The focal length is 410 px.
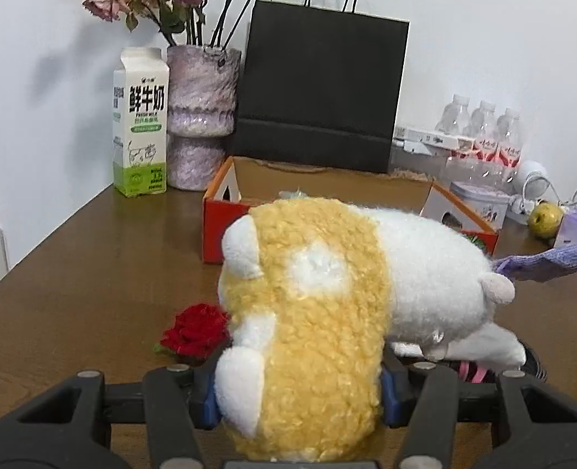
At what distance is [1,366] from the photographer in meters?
0.236

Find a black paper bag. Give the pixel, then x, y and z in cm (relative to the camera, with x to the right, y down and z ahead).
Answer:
(321, 97), at (5.1, -21.7, 62.1)

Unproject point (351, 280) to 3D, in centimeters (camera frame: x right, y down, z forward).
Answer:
(1.9, 1.4, 12.2)

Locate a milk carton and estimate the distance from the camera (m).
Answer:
(140,124), 0.577 m

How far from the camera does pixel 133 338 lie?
0.979 ft

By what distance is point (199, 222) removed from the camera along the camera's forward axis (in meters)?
0.533

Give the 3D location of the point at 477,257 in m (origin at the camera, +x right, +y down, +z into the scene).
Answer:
(0.075, 0.009, 0.151)

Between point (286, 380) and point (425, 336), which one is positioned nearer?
point (286, 380)

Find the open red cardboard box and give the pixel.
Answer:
(217, 234)

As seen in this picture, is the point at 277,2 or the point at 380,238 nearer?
the point at 380,238

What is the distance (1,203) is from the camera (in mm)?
769

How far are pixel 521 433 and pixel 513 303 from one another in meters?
0.418

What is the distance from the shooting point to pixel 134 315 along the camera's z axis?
1.068 feet

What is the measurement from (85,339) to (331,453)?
0.842 ft

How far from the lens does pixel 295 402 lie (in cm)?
9.6

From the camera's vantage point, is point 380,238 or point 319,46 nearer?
point 380,238

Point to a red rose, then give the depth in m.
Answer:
(195, 330), 0.271 m

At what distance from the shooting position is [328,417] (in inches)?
3.79

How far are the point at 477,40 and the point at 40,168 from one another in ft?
3.055

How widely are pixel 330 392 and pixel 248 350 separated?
2.5 centimetres

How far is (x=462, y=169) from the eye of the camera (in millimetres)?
729
